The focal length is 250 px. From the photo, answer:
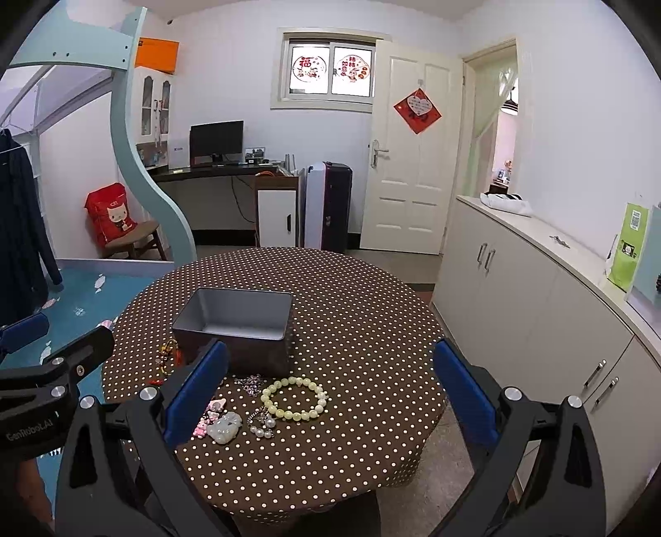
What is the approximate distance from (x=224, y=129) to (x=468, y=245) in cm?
205.3

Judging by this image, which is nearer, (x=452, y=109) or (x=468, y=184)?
(x=452, y=109)

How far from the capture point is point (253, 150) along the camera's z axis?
1.918 meters

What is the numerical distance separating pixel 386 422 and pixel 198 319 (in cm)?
29.0

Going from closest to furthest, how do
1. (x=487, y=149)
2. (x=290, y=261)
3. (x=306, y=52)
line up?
(x=290, y=261) < (x=306, y=52) < (x=487, y=149)

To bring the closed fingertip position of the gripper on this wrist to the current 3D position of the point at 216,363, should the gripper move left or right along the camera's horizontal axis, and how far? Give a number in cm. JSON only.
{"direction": "left", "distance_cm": 5.0}

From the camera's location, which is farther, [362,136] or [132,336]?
[362,136]

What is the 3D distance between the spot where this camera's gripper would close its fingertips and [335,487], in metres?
0.170

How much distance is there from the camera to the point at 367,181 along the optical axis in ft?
6.984

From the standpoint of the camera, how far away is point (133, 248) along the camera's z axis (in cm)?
134.7

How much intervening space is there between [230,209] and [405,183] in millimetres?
1648

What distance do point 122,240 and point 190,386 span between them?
1.906 meters

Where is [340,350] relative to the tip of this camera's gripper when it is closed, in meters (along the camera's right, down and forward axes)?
(0.013, 0.076, 0.211)

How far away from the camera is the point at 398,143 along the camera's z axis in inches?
76.63

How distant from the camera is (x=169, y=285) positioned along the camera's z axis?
44.7 cm

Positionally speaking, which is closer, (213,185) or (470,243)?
(470,243)

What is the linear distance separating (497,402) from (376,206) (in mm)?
2274

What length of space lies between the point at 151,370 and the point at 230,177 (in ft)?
7.270

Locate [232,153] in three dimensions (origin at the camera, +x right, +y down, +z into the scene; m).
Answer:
(-0.853, -1.010, 1.936)

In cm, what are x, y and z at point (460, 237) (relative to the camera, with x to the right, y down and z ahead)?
(67.8, -16.6, 121.2)

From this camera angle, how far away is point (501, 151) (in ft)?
12.498

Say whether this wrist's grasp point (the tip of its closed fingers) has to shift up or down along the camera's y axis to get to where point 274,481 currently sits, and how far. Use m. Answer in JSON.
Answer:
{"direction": "down", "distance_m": 0.161}

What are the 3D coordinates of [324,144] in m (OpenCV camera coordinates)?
(-0.058, -1.084, 2.036)

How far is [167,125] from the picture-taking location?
173.2 cm

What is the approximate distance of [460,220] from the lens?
1.210m

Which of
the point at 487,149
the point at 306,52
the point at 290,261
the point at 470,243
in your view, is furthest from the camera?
the point at 487,149

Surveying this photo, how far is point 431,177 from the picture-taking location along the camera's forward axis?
208.0 cm
